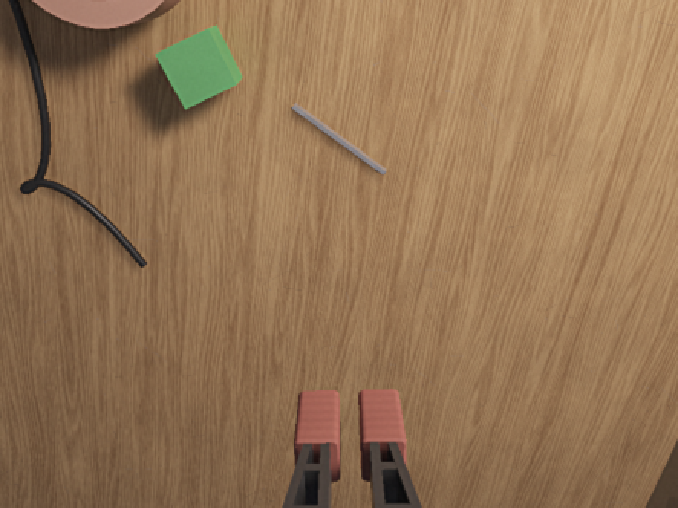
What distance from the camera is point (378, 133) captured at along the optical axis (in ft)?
1.340

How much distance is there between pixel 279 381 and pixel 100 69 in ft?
0.920

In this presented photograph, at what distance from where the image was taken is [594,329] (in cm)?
48.6

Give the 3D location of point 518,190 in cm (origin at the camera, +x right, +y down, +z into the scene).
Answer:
(13.5, -4.8, 43.1)

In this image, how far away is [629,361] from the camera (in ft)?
1.645

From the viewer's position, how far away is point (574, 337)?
48.8 centimetres

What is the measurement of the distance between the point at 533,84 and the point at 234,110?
20.9 centimetres

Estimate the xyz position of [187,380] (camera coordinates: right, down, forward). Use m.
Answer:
(-0.129, 0.107, 0.488)

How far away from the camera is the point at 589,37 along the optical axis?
0.388 meters

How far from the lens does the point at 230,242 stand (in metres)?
0.438

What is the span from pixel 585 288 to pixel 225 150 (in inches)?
12.05

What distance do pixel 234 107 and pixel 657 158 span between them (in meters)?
0.312

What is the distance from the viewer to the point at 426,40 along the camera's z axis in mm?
384

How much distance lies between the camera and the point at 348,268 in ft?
1.482
